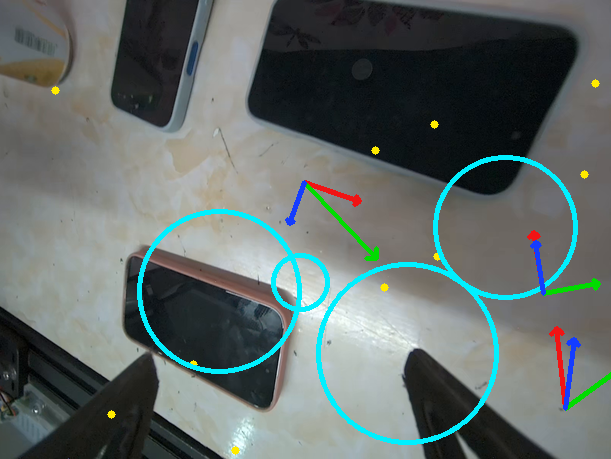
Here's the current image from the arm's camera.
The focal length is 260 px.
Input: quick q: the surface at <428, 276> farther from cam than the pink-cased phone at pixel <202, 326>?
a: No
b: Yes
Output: a: No
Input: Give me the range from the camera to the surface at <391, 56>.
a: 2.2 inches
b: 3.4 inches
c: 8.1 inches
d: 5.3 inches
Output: d: 5.3 inches
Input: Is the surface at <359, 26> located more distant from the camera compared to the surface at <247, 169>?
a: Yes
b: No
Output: b: No
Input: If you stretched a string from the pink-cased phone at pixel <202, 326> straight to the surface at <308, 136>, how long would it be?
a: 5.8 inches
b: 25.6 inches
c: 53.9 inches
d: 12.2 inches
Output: a: 5.8 inches
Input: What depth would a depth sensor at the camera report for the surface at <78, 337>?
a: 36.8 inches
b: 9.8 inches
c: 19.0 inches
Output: b: 9.8 inches
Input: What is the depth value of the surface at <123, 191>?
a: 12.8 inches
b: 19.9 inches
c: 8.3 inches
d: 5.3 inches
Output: c: 8.3 inches
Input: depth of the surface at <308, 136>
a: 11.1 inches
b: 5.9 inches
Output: b: 5.9 inches
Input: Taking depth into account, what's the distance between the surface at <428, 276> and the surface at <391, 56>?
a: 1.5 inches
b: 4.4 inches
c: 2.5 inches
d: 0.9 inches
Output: b: 4.4 inches
